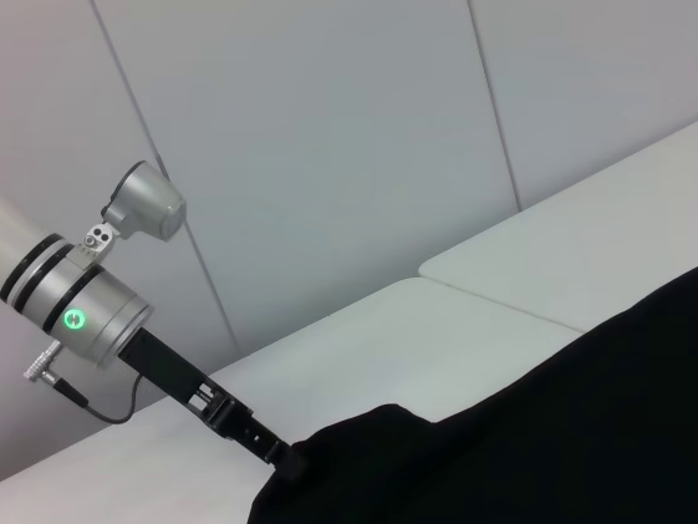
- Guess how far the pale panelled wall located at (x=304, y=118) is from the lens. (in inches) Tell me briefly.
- It's about 31.9 inches away.
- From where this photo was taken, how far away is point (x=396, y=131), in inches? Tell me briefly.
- That's 33.5 inches.
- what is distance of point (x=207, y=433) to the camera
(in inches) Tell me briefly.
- 26.0 inches.
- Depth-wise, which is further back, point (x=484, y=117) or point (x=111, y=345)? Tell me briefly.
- Farther: point (x=484, y=117)
